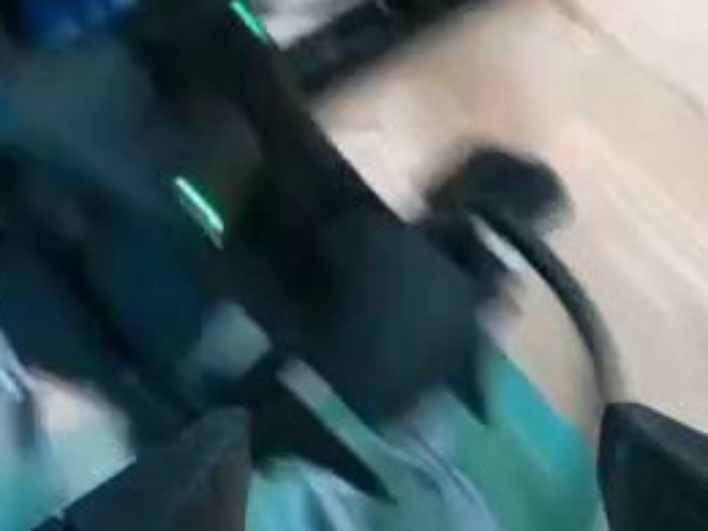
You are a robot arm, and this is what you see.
Pixel (219, 74) is it farther from camera than pixel (91, 221)?
1: No
2: Yes
2: Yes

Which is the far one, pixel (698, 63) or pixel (224, 445)?
1: pixel (224, 445)
2: pixel (698, 63)
2: pixel (698, 63)

is pixel (565, 235) further away than 200 millimetres from cam
1: Yes
2: No
1: Yes

Tell me how far it is between pixel (377, 287) and pixel (224, 445).
1: 167 millimetres
2: 104 millimetres
1: 167 millimetres

Could you figure out which of pixel (80, 360) and pixel (377, 287) is farther away?
1: pixel (377, 287)
2: pixel (80, 360)
1: pixel (377, 287)

Estimate, in the real 3D scene, the distance from pixel (698, 63) to pixel (565, 235).
1: 140 millimetres
2: 60 millimetres
3: 213 millimetres
4: 91 millimetres
1: 140 millimetres

How far is pixel (91, 221) located from pixel (80, 360)?
1: 40 millimetres
2: 70 millimetres
1: 40 millimetres

